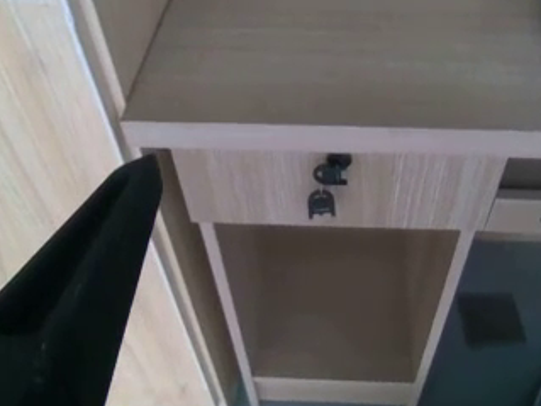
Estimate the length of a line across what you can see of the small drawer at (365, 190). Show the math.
True size ≈ 29.1 cm
Endpoints: (181, 186), (493, 193)
Size in the image = √((493 − 181)² + (193 − 186)²) = 312 px
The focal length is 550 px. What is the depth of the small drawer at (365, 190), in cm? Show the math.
Depth = focal length × true size ÷ size in the image = 550 × 29.1 ÷ 312 = 51.3 cm
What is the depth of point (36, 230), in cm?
55.7
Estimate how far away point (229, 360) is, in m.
0.892
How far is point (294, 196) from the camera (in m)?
0.518
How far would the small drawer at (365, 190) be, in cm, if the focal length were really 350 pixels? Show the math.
Depth = focal length × true size ÷ size in the image = 350 × 29.1 ÷ 312 = 32.6 cm
